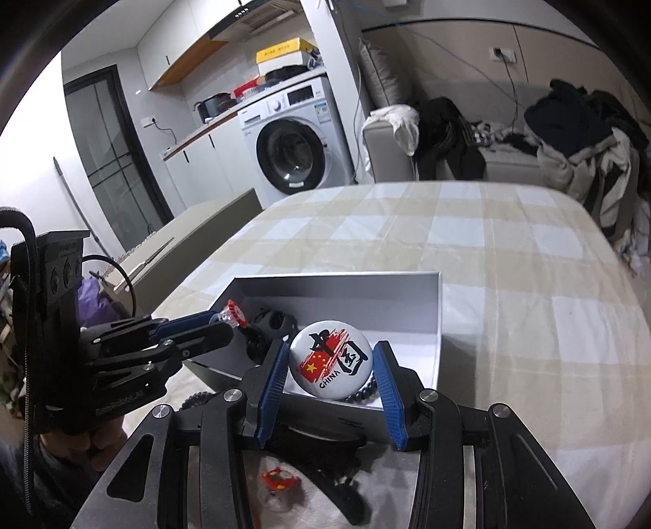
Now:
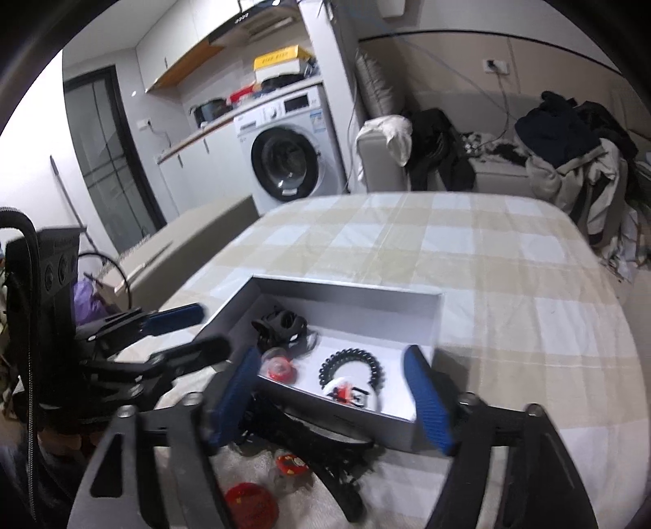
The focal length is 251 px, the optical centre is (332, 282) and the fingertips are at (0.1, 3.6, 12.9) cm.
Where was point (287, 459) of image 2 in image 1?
[273, 474]
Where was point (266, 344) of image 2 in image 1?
[256, 349]
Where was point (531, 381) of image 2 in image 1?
[545, 392]
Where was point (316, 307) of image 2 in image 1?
[308, 304]
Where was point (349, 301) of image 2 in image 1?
[341, 295]
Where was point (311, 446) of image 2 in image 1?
[296, 448]
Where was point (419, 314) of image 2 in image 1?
[420, 303]
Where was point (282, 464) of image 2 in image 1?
[270, 481]
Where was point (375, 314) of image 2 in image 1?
[370, 307]
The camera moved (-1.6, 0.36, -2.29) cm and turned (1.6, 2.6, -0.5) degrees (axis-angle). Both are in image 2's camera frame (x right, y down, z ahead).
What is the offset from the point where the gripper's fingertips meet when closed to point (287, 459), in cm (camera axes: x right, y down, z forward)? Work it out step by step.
Same point in image 1: (273, 474)
Lens distortion: too large to triangulate
Depth by eye ≈ 13.9 cm
Right of the camera ≈ -3.0 cm
Down from the camera ≈ 12.1 cm
From the fingertips = (right, down, depth) - fingertips = (-3.0, 12.1, 13.9) - (0.1, 3.6, 12.9) = (-3.1, 8.5, 1.0) cm
Would the fingertips close on that exact spot? no
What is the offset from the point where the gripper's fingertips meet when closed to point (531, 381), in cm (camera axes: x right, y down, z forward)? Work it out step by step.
Same point in image 1: (545, 392)
Lens distortion: too large to triangulate
Depth by eye ≈ 14.4 cm
Right of the camera ≈ 16.2 cm
Down from the camera ≈ 8.1 cm
From the fingertips = (right, down, depth) - fingertips = (16.2, 8.1, 14.4) - (0.1, 3.6, 12.9) = (16.1, 4.5, 1.5) cm
Would the fingertips close on that exact spot? no
